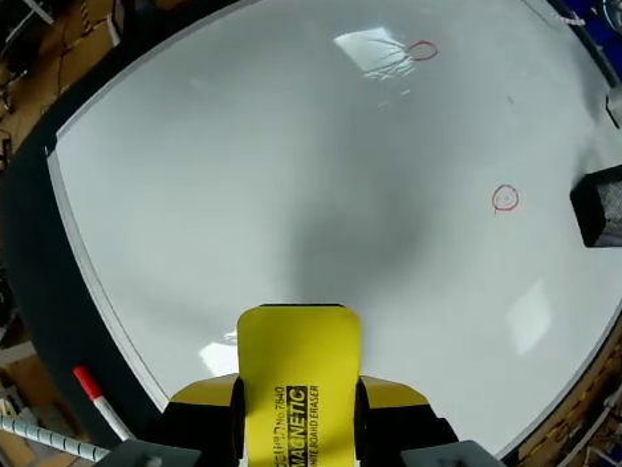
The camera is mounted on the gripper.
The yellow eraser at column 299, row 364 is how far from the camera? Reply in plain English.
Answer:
About 9.2 centimeters.
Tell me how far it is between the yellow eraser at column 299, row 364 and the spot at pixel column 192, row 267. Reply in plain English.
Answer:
My estimate is 13.6 centimeters.
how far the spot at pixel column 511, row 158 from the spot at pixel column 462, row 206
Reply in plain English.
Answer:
Estimated: 8.6 centimeters.
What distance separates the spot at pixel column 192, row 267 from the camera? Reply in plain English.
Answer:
19.6 centimeters from the camera.
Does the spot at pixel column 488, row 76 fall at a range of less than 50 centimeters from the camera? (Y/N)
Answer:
Y
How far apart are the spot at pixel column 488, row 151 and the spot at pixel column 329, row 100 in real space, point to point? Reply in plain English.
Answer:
They're about 15.0 centimeters apart.
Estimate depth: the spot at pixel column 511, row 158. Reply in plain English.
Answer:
Around 21.2 centimeters.
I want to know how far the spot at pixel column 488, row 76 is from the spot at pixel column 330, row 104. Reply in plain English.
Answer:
roughly 18.6 centimeters
